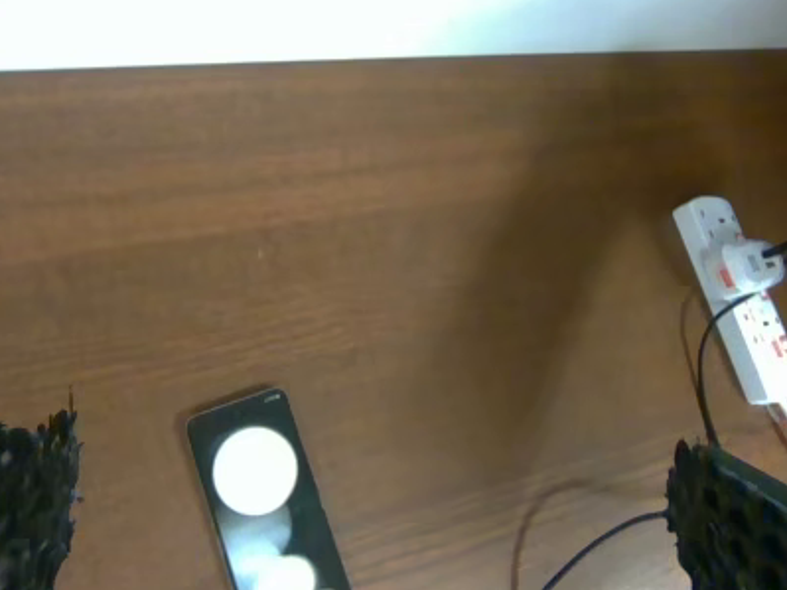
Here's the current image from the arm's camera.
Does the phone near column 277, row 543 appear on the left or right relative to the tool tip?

left

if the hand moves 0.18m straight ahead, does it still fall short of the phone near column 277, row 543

Yes

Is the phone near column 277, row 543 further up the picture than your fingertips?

No

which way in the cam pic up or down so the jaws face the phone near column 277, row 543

down

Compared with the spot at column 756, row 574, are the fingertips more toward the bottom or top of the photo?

Top

